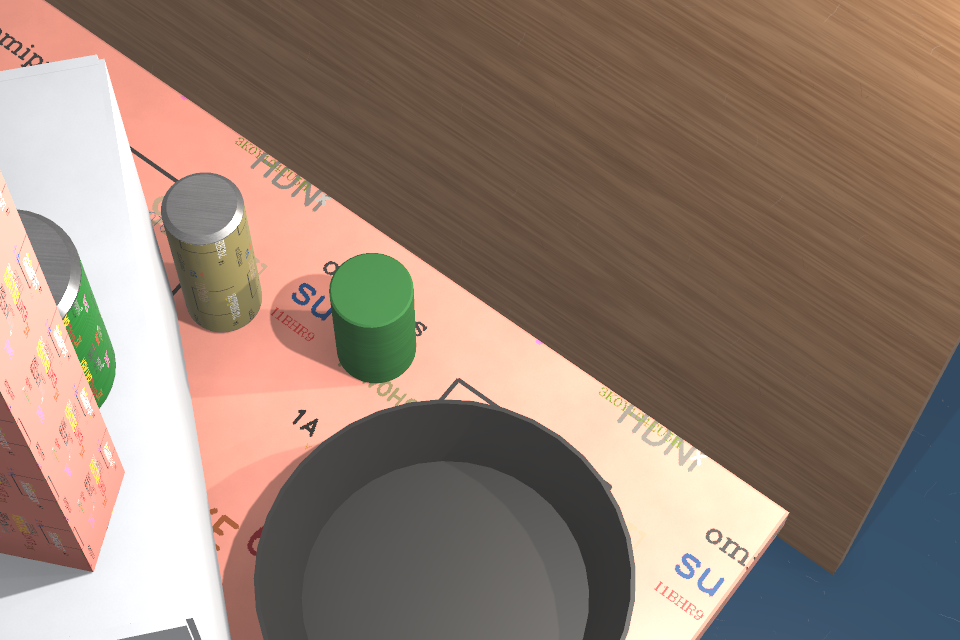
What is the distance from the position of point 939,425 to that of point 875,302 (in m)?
0.59

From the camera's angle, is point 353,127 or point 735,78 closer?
point 735,78

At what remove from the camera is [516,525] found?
126.5 centimetres

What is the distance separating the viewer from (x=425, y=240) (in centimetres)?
206.6

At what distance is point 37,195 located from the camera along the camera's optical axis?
40.73 inches

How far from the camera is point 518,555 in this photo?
125.6 cm

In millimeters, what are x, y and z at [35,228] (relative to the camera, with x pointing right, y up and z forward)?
(-208, 43, 900)

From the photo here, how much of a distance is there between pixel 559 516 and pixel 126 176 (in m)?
0.38

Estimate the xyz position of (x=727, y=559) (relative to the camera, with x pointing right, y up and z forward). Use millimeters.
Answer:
(162, -157, 1260)

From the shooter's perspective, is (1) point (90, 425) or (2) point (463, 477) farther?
(2) point (463, 477)

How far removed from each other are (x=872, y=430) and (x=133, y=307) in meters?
0.91

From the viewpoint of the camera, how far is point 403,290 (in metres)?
1.25

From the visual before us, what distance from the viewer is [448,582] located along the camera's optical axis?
4.092ft

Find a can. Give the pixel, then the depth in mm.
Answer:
(212, 251), 1224 mm

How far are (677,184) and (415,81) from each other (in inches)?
12.02

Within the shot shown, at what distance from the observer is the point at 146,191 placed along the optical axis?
1.38 meters

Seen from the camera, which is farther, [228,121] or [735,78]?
[228,121]

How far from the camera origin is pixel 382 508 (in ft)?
4.17
